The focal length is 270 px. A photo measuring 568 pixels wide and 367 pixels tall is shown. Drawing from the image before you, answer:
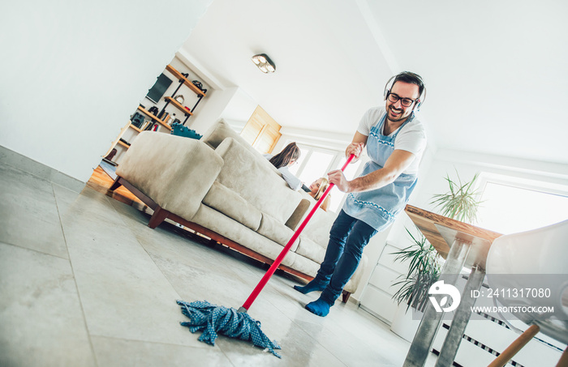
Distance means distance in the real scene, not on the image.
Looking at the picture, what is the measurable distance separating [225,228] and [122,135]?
4882 millimetres

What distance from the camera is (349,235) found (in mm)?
1590

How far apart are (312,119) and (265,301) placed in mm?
5202

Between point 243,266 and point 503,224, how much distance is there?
3.97m

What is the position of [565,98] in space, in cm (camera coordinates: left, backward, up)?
(-291, -277, 88)

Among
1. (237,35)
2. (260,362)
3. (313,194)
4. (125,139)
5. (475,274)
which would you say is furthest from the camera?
(125,139)

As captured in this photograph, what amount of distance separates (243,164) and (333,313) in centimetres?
130

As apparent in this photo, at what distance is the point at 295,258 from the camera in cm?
232

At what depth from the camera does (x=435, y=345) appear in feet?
7.90

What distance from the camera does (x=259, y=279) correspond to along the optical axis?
164cm

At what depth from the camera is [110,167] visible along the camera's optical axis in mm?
4754

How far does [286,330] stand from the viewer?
0.95 meters

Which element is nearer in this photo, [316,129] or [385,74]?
[385,74]

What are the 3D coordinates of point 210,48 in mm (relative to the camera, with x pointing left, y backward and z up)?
(1402, -5125, 2588)

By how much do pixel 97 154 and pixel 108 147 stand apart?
73 millimetres

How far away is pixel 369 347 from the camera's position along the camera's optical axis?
1444 millimetres

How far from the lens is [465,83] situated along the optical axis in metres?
3.12

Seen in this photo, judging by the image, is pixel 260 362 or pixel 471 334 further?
pixel 471 334

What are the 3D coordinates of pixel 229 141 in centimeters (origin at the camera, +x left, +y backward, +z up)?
(40, -196, 31)

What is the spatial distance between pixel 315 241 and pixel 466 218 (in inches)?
79.7

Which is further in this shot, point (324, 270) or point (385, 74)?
point (385, 74)

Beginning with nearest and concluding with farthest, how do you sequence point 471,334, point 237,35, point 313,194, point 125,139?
point 471,334 → point 313,194 → point 237,35 → point 125,139

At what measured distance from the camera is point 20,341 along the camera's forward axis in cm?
36
